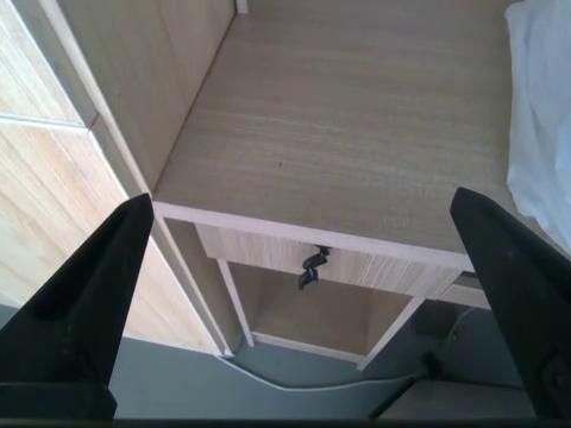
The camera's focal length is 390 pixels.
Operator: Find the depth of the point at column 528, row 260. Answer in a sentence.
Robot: The camera is separated from the point at column 528, row 260 by 9.4cm.
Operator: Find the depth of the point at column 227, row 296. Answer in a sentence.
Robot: The distance from the camera to the point at column 227, row 296 is 70.5cm.
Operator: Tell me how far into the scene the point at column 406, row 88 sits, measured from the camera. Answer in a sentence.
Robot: From the viewpoint of this photo, the point at column 406, row 88 is 42.5cm away.
